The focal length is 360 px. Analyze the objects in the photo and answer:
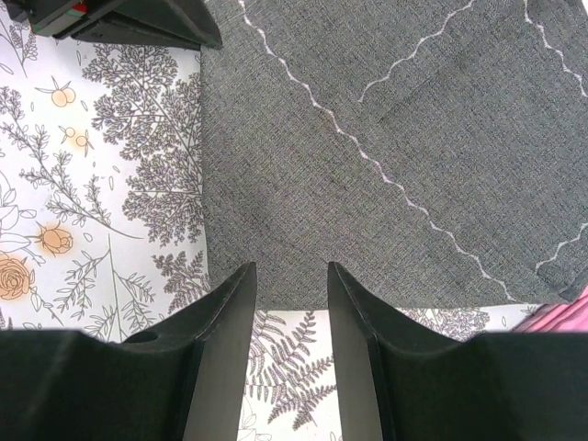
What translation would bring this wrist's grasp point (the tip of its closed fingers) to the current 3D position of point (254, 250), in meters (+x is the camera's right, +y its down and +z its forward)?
(-0.025, -0.002, 0.091)

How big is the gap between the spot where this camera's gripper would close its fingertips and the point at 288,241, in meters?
0.09

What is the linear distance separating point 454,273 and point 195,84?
22.3 cm

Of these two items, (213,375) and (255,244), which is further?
(255,244)

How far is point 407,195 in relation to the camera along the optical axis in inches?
9.92

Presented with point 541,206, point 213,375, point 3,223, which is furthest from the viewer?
point 541,206

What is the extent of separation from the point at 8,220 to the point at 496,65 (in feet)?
1.14

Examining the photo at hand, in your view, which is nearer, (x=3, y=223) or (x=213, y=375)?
(x=213, y=375)

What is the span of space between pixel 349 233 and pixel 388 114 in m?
0.09

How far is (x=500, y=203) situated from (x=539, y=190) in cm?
3.1

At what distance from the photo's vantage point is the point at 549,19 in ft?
0.84

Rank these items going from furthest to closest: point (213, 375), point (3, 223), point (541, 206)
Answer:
point (541, 206) > point (3, 223) > point (213, 375)

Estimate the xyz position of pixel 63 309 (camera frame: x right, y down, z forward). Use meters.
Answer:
(-0.153, 0.056, 0.238)

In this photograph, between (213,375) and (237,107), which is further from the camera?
(237,107)

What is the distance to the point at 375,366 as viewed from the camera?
6.2 centimetres

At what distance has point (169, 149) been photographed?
23.9 cm

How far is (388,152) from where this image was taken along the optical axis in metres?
0.25

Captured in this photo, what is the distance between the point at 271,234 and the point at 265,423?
5.27 inches

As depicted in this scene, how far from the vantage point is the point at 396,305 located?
25.5 centimetres

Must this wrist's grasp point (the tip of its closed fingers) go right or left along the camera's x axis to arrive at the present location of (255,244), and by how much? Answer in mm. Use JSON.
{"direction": "left", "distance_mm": 24}

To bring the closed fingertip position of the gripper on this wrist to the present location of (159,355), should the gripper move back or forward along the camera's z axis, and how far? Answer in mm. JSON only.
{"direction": "back", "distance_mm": 103}

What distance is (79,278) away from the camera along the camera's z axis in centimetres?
23.8

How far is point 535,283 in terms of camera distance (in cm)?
26.4

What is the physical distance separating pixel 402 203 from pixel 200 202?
0.456ft

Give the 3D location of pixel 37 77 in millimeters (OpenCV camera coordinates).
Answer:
(-166, -95, 231)

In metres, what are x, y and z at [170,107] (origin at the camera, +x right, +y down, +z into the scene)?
(-0.082, -0.077, 0.238)

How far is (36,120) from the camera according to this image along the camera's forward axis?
23.2 centimetres
